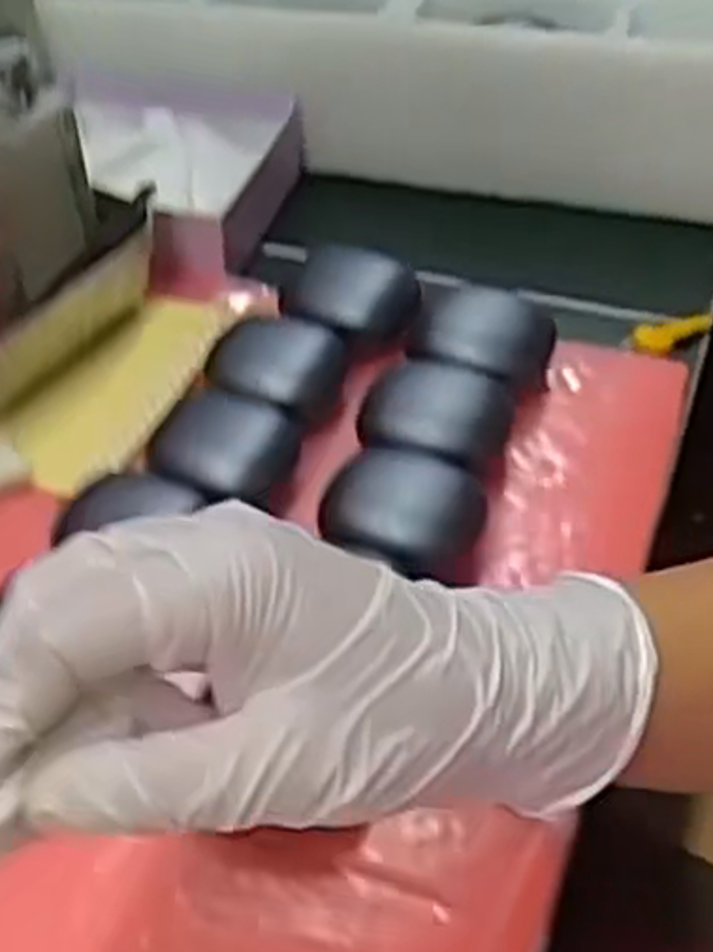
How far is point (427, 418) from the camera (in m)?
0.474
